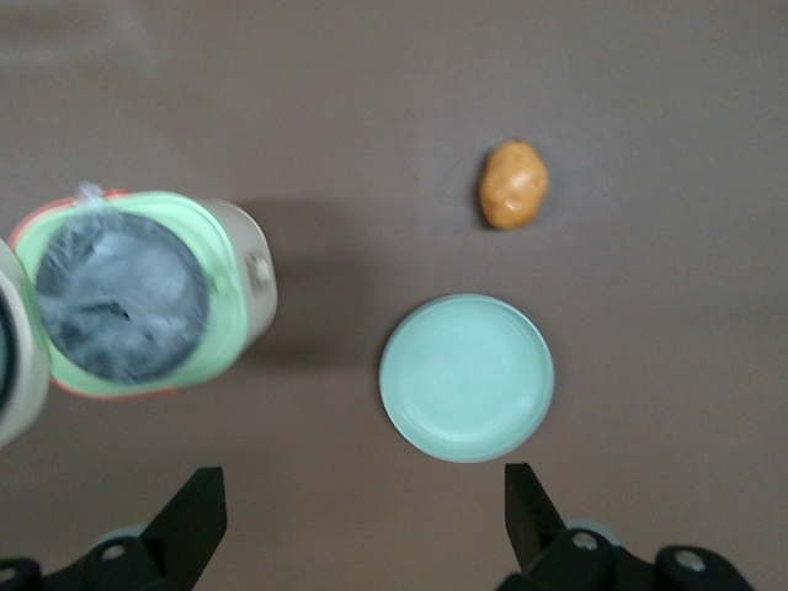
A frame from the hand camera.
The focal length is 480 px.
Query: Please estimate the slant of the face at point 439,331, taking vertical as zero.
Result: Roughly 82 degrees.
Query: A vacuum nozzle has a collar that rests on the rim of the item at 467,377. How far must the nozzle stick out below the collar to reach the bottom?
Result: Roughly 1.3 cm.
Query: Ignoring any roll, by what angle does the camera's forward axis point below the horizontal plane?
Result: Roughly 81 degrees.
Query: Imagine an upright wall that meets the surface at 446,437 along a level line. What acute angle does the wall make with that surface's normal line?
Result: Roughly 15 degrees.
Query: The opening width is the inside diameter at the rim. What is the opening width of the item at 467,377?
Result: Roughly 18.7 cm.
